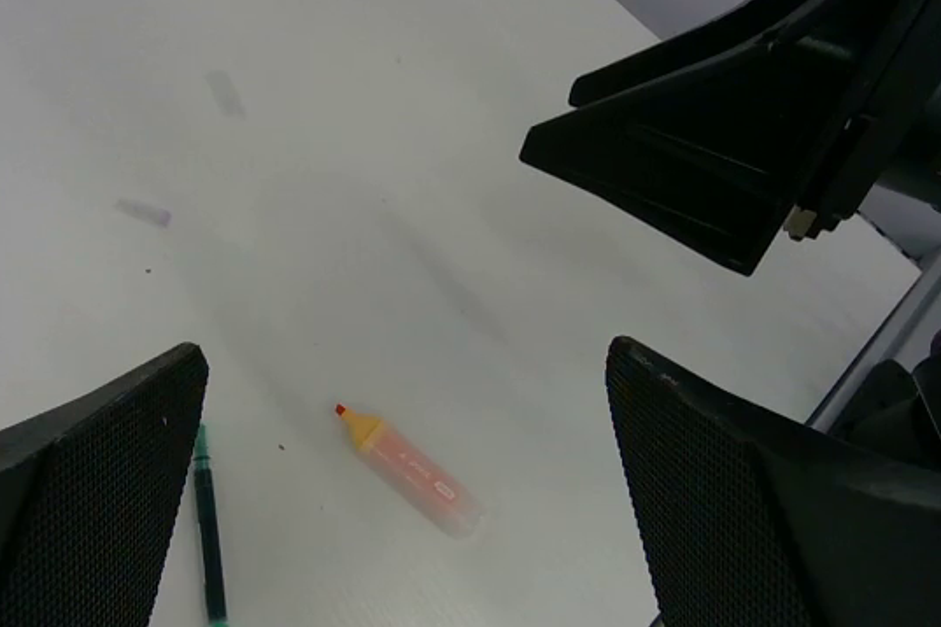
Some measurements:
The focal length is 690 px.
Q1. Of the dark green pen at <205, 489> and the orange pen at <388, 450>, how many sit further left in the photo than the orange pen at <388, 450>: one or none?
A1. One.

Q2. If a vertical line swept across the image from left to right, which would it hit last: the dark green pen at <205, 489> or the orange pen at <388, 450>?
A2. The orange pen.

